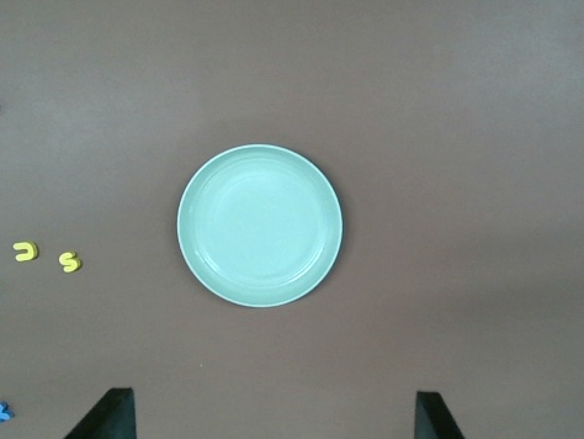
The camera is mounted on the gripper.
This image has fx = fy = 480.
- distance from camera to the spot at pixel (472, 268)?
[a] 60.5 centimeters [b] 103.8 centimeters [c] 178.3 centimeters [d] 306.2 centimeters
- a
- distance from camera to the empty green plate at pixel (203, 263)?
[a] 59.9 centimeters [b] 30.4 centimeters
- a
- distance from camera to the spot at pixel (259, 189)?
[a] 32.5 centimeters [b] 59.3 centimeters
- b
